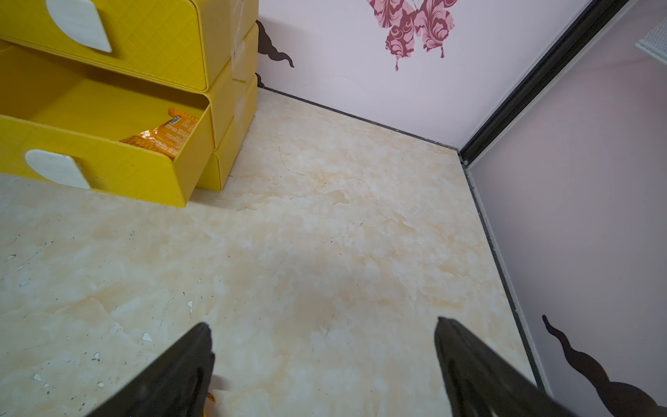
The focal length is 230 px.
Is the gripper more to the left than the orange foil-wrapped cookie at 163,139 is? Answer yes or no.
no
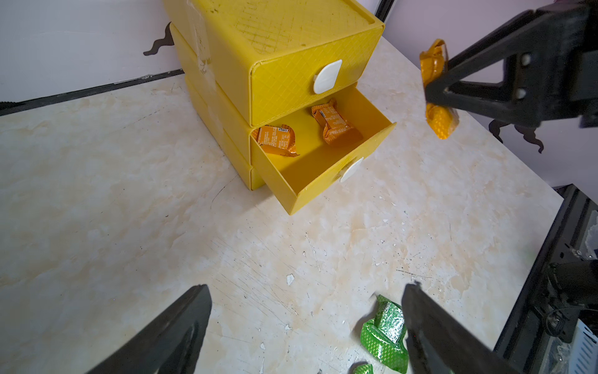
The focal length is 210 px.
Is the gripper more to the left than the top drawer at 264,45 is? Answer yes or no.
no
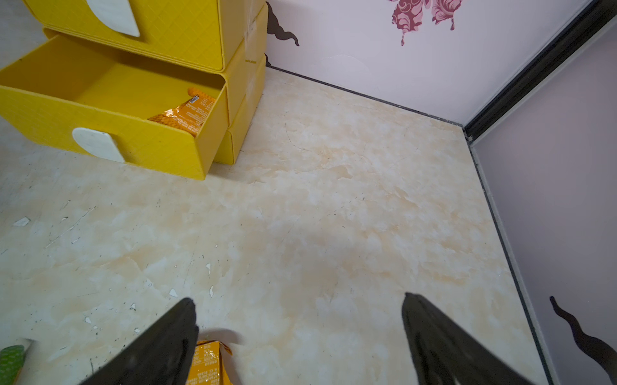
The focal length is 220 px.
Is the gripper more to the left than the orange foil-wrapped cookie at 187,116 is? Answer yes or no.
no
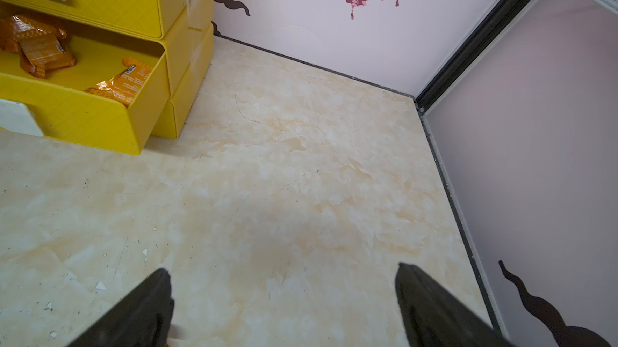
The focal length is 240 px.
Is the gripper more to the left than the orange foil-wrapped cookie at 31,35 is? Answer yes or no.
no
